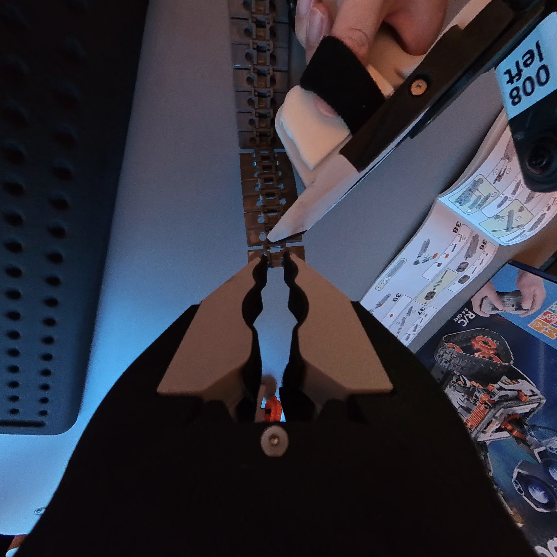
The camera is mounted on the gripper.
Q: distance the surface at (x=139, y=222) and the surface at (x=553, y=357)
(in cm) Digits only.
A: 42.0
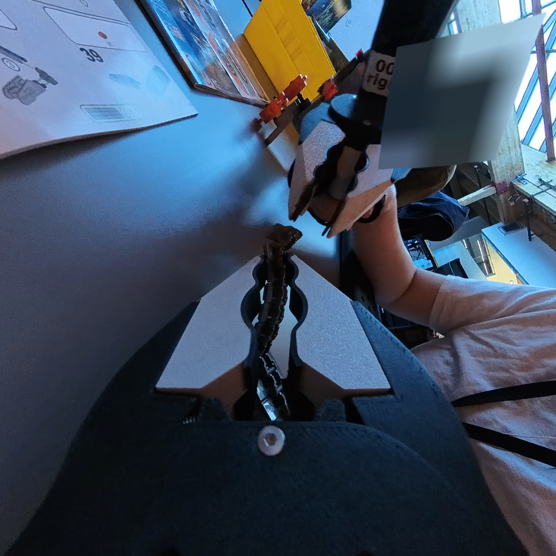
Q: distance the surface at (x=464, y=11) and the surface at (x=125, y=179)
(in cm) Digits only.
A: 655.8
